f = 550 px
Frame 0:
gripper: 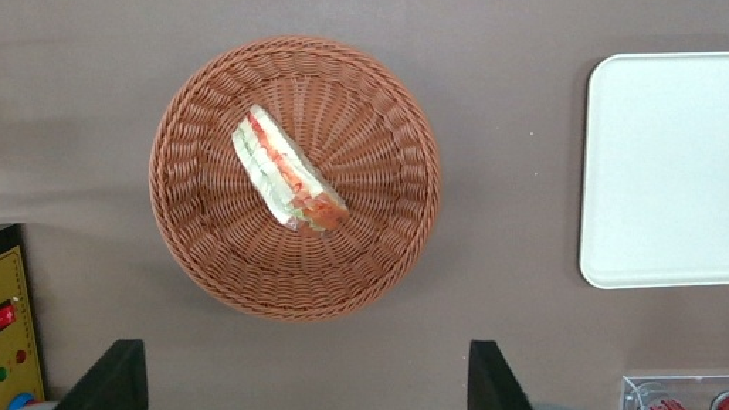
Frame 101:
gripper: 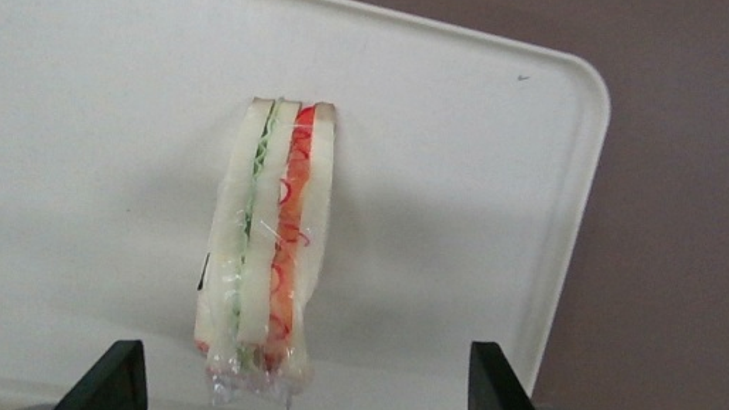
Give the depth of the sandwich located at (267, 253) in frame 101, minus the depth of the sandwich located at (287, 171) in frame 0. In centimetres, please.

-27.0 cm.

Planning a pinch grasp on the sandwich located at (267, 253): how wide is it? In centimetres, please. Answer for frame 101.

5.0 cm.

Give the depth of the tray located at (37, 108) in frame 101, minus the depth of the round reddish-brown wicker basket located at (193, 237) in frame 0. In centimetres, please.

-29.7 cm.

